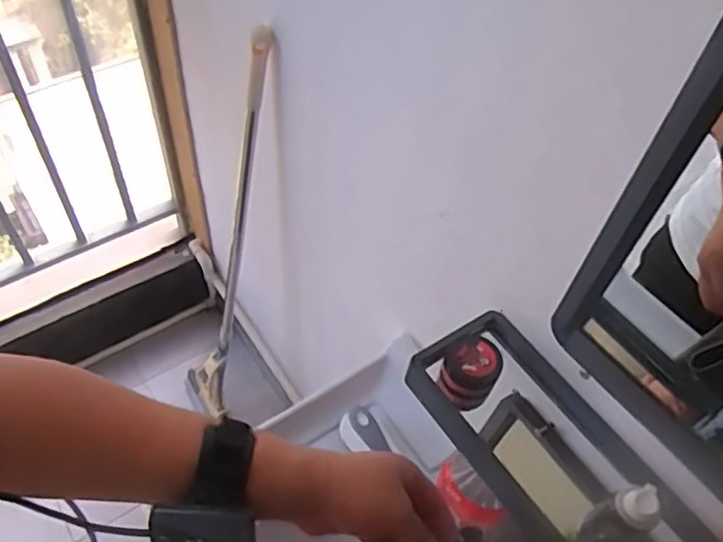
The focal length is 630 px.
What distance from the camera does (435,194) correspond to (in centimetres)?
141.0

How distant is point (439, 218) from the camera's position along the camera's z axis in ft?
4.710

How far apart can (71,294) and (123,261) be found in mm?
162

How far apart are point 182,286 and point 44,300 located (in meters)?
0.366

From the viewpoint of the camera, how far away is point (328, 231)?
1.555m

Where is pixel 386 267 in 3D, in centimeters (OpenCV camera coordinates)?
(5.9, -0.8, 154.5)

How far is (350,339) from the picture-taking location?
1.660 m

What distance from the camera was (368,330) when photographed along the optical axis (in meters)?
1.648

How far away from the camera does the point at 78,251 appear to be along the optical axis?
1.620 metres

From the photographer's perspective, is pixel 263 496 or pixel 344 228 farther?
pixel 344 228

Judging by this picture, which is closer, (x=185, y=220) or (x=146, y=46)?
(x=146, y=46)

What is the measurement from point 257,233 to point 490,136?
1.882 ft

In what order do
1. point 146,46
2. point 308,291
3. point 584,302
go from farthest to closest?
1. point 308,291
2. point 146,46
3. point 584,302

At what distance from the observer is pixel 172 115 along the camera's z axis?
5.079 feet

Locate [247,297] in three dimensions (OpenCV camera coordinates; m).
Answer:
(-0.289, 0.068, 1.592)

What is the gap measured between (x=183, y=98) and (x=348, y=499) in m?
1.272

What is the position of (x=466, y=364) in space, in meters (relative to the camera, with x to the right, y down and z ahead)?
(0.102, 0.092, 0.630)

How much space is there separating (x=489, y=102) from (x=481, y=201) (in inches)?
9.03

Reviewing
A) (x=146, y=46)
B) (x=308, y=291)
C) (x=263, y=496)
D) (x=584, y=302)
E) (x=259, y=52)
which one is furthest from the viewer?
(x=308, y=291)

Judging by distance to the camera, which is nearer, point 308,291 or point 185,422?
point 185,422

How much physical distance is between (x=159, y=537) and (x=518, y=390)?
0.449m

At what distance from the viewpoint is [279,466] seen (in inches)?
17.88

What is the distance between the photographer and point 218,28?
4.537ft
